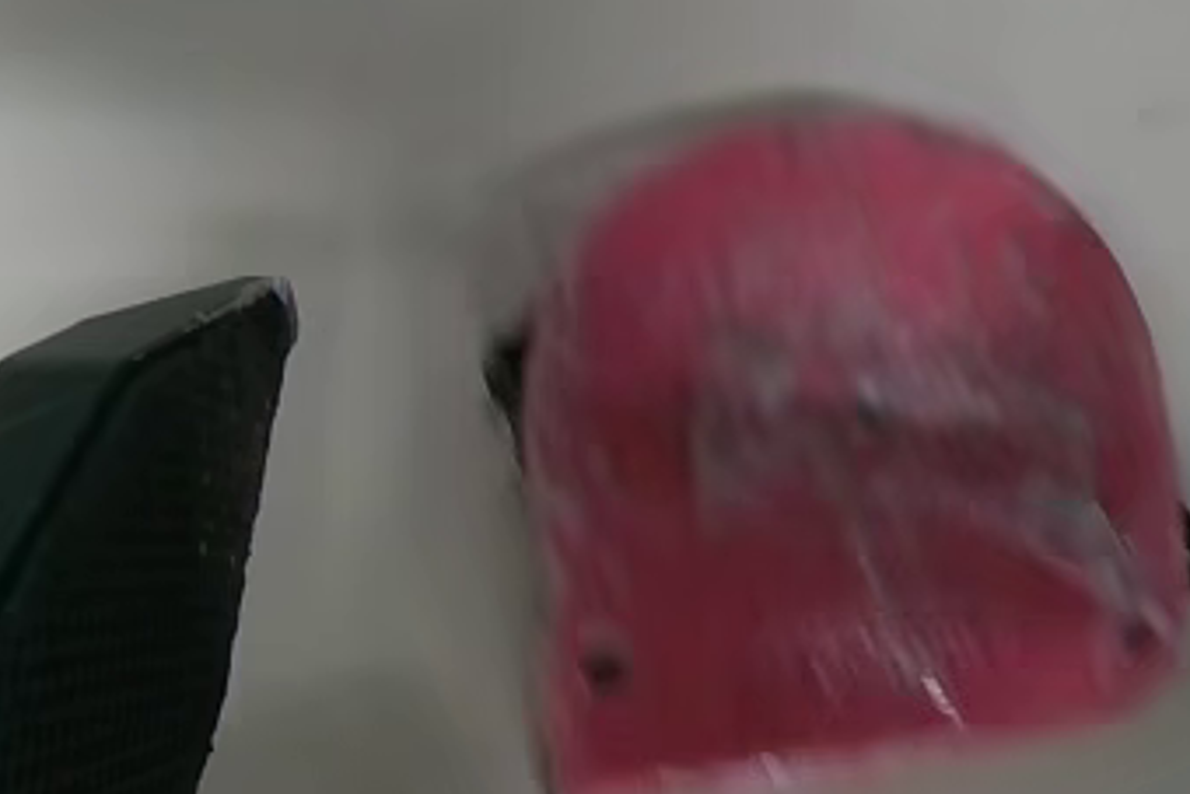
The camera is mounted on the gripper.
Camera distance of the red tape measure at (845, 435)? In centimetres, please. 10.0cm.
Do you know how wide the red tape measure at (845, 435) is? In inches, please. 2.0in.
